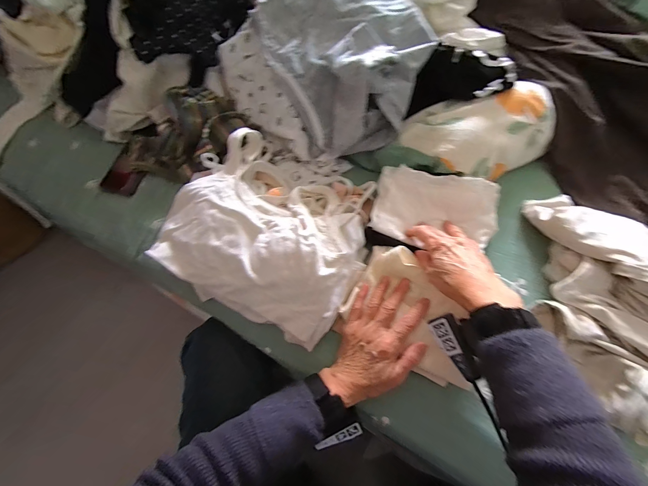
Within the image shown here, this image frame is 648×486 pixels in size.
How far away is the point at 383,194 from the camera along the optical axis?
0.449 m

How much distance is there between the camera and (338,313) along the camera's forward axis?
40.3cm

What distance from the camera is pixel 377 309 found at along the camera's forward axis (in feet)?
1.251

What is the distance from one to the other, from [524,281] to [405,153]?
0.260m

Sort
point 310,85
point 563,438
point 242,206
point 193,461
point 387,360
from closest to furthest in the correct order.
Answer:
point 563,438, point 193,461, point 387,360, point 242,206, point 310,85

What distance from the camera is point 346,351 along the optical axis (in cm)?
37.3

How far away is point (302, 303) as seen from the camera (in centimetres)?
36.6

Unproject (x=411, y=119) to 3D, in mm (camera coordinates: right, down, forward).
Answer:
(145, -204, 464)

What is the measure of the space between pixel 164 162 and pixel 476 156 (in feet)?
1.746

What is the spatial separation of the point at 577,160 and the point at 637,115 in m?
0.116

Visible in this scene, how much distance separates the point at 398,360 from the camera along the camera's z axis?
0.356 meters

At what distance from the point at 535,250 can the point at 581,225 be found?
0.070 meters

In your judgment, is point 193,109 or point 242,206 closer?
point 242,206

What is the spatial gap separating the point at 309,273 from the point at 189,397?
315 mm

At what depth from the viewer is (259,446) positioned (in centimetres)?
30.4

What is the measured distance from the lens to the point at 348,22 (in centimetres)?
45.1

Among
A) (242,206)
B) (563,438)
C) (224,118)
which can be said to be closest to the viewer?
(563,438)

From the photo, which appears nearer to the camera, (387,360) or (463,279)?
(463,279)

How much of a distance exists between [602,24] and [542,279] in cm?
53.6

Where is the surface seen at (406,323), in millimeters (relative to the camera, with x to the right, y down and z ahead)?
(107, 104, 361)

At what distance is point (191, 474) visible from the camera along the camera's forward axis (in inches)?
10.71

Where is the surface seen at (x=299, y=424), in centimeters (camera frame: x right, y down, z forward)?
(-2.8, 20.6, 31.8)

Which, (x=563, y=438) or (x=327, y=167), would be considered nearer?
(x=563, y=438)
